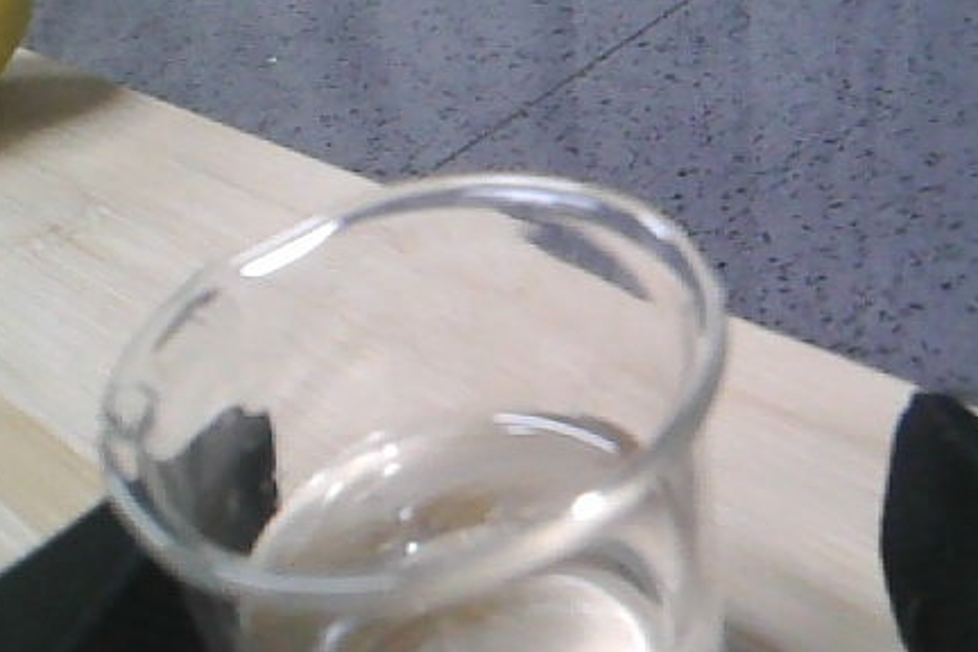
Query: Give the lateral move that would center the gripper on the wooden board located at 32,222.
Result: 114mm to the left
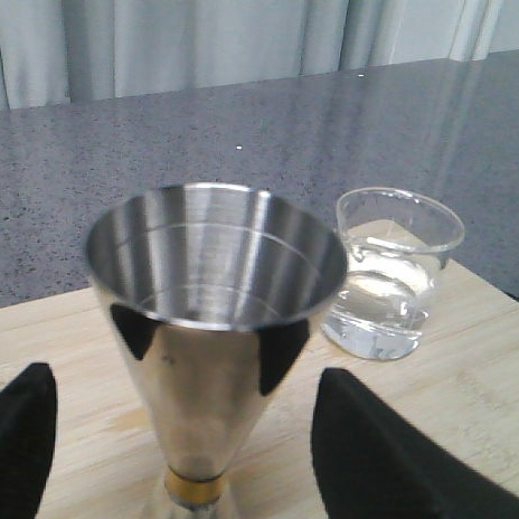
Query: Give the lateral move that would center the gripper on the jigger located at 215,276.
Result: 6mm to the right
